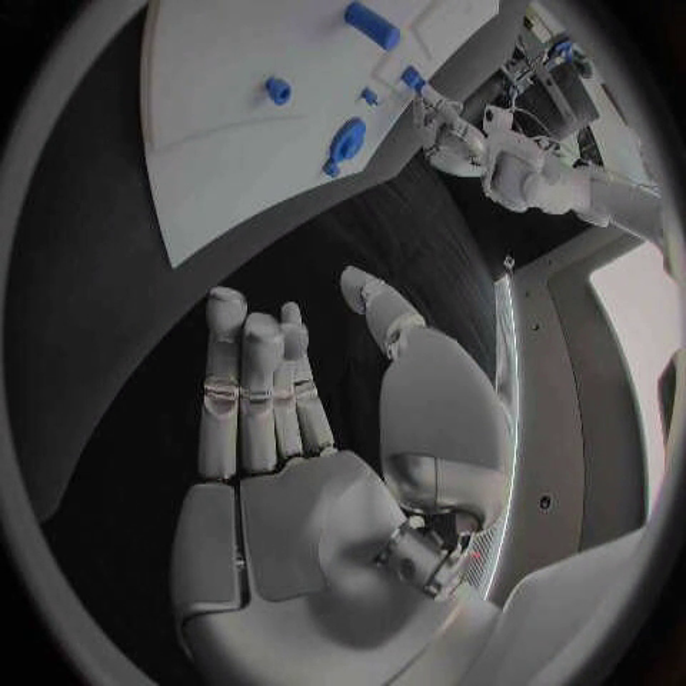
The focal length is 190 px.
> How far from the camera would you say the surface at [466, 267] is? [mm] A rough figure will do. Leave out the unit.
1662
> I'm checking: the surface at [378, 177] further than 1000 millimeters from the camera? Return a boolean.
False
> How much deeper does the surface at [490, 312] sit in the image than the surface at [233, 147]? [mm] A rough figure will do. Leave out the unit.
1764
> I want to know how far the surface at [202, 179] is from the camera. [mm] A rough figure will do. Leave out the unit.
104
